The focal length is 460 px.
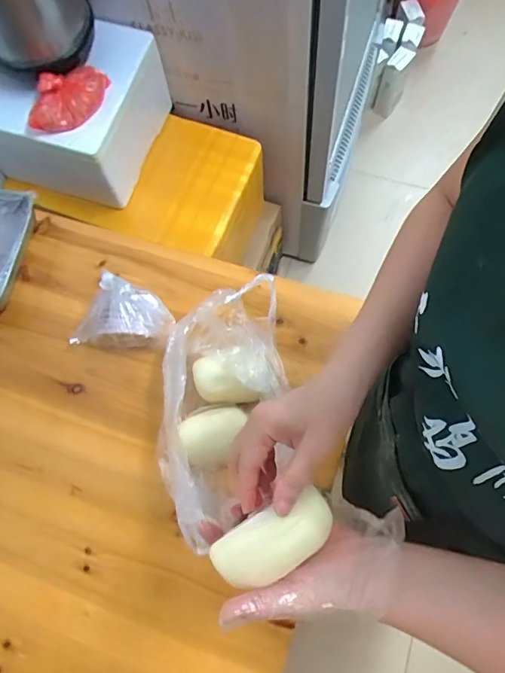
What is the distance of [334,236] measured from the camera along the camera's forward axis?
4.910 feet

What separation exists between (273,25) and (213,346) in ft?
1.685

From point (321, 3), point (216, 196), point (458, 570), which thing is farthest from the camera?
point (216, 196)

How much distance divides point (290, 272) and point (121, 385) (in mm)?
949

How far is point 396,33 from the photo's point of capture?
1443 mm

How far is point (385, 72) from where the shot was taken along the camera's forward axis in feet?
4.706

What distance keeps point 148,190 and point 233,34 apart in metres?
0.328

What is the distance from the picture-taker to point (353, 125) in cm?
124.9

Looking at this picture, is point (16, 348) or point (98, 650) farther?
point (16, 348)

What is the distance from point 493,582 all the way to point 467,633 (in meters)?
0.040

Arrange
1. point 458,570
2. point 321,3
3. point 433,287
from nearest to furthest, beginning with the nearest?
point 433,287
point 458,570
point 321,3

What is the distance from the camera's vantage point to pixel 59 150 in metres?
0.759

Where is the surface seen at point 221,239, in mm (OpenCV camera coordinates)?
(-61, -194, 910)

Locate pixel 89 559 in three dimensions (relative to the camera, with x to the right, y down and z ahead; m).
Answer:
(-0.204, 0.279, 0.571)

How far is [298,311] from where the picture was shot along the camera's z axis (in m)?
0.654

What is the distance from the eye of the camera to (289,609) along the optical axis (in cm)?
34.0

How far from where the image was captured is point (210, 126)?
3.196 ft

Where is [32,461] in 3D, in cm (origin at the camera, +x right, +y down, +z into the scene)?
(-29.2, 16.6, 60.8)

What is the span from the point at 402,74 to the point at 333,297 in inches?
46.65

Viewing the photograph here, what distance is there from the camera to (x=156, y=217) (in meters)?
0.912

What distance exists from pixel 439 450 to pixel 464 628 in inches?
4.85

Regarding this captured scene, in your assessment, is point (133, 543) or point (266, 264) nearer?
point (133, 543)

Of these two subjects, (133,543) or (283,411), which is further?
(133,543)
